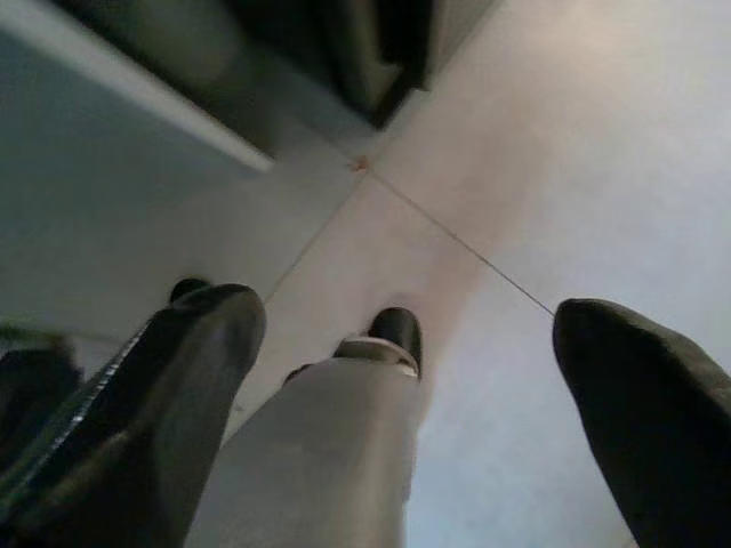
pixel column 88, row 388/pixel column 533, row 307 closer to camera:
Pixel column 88, row 388
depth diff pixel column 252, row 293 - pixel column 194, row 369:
1.2 inches
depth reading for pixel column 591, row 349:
3.5 inches
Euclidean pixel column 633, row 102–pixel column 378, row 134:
12.7 inches
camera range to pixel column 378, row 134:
23.9 inches
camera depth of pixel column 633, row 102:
23.0 inches
